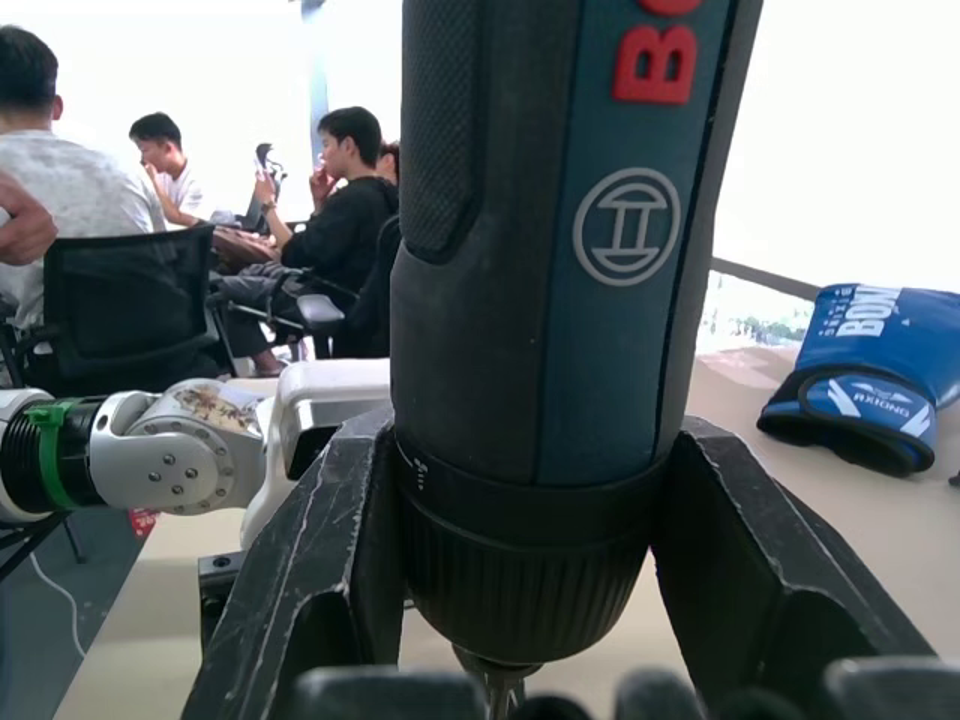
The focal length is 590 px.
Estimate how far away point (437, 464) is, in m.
0.071
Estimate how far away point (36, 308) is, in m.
1.333
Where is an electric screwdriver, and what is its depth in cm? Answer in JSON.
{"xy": [567, 123], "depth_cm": 5.5}
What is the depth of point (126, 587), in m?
0.336
